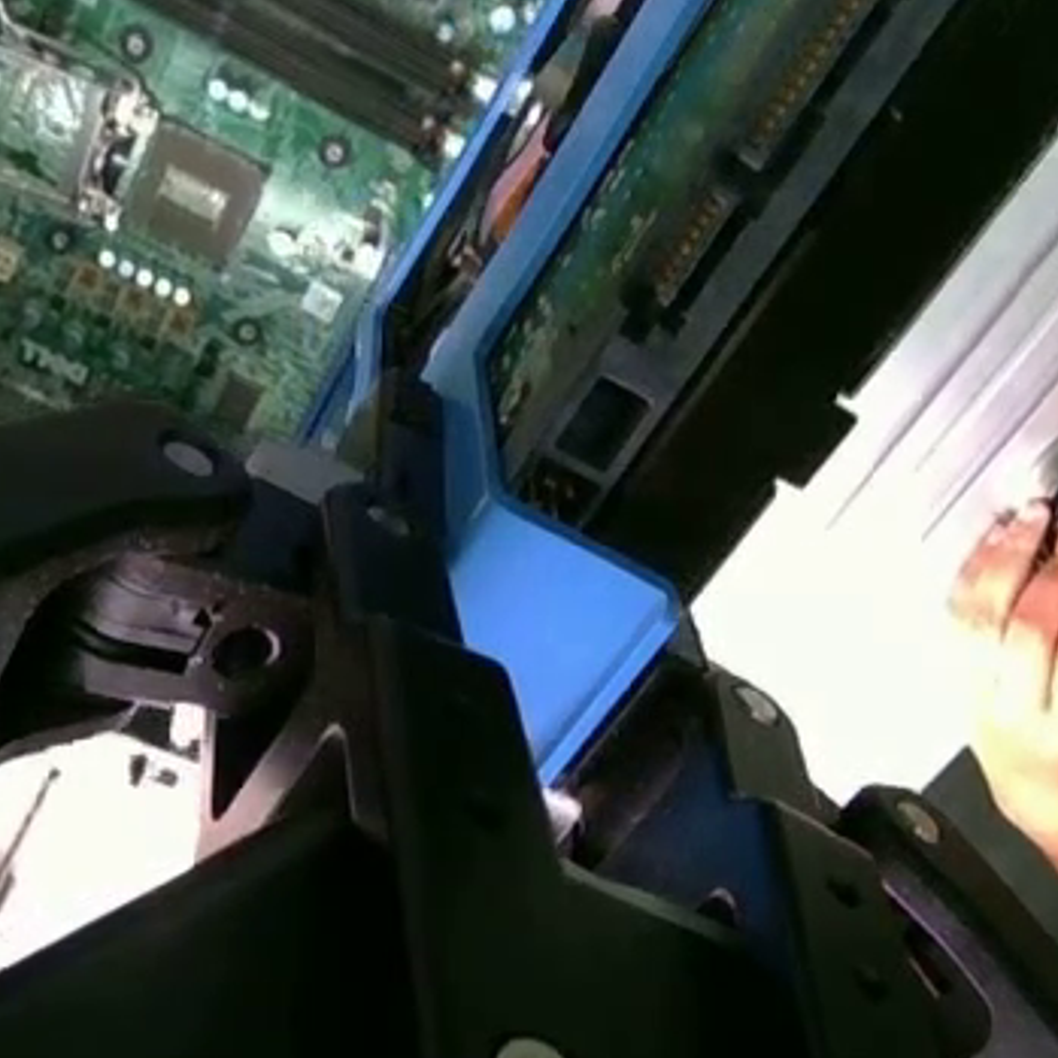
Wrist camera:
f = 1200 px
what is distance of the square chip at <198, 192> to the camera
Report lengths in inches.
The square chip at <198, 192> sits about 16.7 inches away.
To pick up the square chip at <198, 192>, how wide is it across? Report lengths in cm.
Approximately 4.3 centimeters.
